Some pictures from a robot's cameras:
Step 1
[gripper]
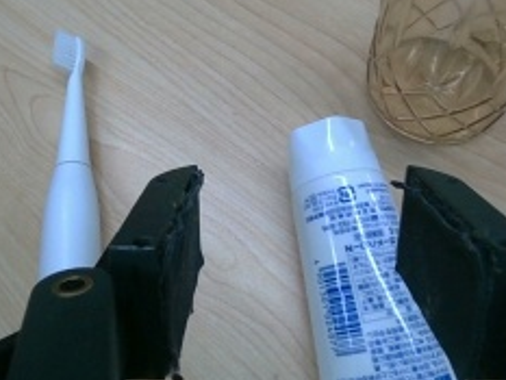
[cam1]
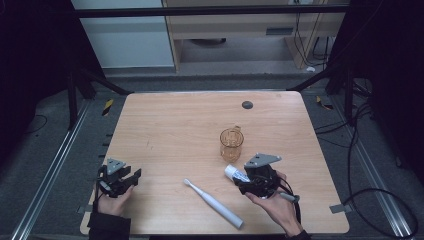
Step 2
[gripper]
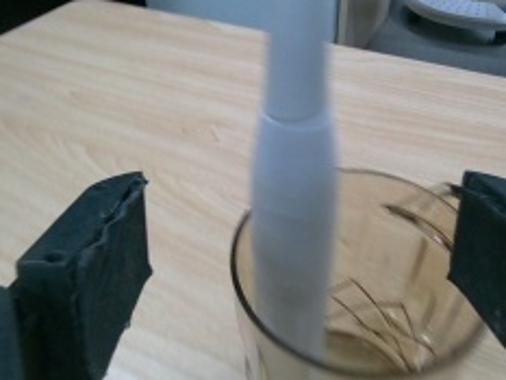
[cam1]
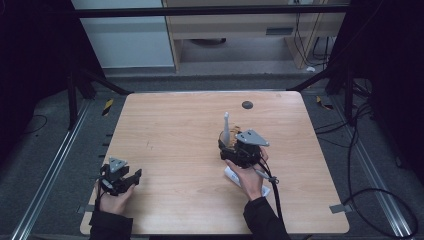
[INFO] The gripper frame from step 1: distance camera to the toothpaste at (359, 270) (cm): 17.1
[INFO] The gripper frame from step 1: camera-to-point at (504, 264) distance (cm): 6.8
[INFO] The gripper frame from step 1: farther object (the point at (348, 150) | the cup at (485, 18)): point at (348, 150)
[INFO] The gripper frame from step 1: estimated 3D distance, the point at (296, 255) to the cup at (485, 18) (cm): 11.8
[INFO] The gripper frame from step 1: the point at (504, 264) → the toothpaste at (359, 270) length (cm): 10.5
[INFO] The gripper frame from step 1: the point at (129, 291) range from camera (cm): 7.2
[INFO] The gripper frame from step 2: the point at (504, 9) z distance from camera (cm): 187.5
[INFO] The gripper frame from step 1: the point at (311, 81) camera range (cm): 24.9
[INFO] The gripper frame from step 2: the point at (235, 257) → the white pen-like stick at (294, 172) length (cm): 3.6
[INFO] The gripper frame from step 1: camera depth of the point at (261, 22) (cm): 26.8
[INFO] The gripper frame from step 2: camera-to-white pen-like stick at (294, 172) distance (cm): 12.5
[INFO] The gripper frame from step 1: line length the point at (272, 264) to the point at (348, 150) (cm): 6.0
